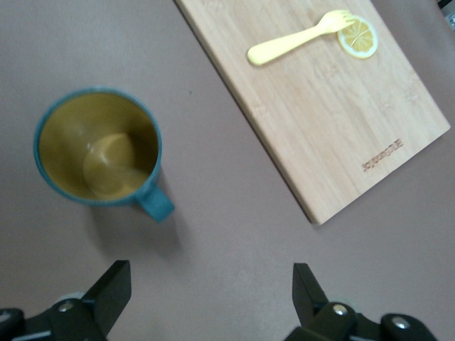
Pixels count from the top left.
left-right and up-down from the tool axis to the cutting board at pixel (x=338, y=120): Right: 139 mm, then up: 111 mm.
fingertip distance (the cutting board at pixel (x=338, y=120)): 248 mm.
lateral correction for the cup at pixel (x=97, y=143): Left.
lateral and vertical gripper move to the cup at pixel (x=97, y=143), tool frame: Left: 122 mm, then up: 82 mm.
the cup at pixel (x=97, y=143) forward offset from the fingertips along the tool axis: 117 mm.
